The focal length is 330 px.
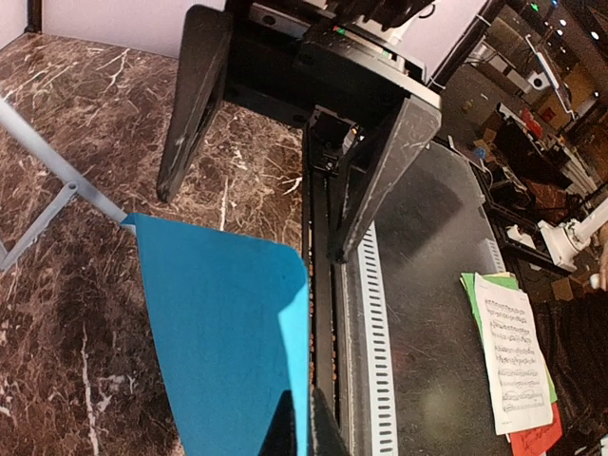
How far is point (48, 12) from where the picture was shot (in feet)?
1.729

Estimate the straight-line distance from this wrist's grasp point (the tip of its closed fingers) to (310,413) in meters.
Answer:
0.015

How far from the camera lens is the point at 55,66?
458 mm

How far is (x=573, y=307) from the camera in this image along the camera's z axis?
0.714 m

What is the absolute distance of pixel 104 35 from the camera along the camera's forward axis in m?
0.608

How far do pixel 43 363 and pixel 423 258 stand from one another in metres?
0.559

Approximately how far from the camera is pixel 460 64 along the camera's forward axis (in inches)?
25.29

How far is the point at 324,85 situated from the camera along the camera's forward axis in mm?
154

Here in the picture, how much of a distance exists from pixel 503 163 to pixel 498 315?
128.59 inches

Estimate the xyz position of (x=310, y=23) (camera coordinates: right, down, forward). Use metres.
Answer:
(0.006, -0.094, 0.129)

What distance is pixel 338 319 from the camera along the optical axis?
0.399 metres

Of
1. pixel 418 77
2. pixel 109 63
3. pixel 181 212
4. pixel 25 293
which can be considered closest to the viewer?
pixel 418 77

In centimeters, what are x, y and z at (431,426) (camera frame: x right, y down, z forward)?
(18.0, 26.1, 35.3)

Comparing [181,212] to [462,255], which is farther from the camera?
[462,255]

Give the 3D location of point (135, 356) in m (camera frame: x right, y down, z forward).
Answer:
(-0.161, 0.128, 0.284)

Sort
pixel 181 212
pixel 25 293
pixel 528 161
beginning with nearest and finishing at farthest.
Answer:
1. pixel 25 293
2. pixel 181 212
3. pixel 528 161

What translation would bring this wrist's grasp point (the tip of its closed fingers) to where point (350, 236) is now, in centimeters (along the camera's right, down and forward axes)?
(1.9, -5.1, 3.8)

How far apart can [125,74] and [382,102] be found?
0.577m

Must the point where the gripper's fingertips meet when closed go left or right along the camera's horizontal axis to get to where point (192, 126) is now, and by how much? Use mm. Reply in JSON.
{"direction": "left", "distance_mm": 42}

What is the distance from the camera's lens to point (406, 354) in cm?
40.5

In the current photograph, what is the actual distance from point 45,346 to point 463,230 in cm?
73.5

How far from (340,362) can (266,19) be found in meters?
0.355

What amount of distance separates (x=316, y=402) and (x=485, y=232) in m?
0.745

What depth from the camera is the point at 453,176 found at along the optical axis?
76.4 centimetres

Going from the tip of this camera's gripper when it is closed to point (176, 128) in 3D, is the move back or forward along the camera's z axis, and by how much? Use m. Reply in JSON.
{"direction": "forward", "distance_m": 0.021}

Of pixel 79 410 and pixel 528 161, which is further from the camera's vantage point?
pixel 528 161

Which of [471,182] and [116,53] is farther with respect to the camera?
[471,182]
